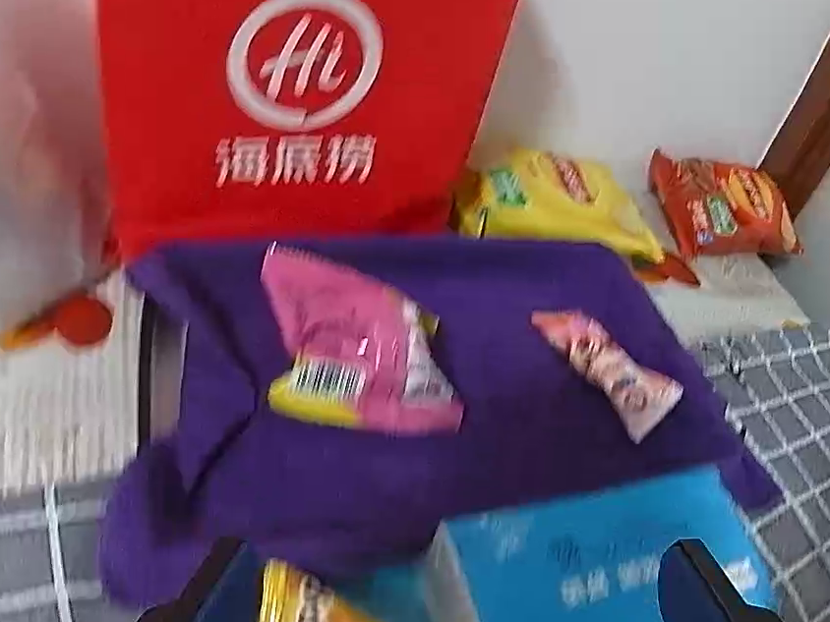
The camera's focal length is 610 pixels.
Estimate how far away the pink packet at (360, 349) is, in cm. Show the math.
Physical span ≈ 7.9 cm
Edge pixels: (350, 426), (370, 277)
Span in the image = sqrt((370 - 350)^2 + (426 - 277)^2) = 150 px
Distance from the camera = focal length * physical span / span in the image = 610 * 7.9 / 150 = 32.1 cm
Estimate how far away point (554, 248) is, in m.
0.437
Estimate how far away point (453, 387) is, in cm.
36.1
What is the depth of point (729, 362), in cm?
44.4
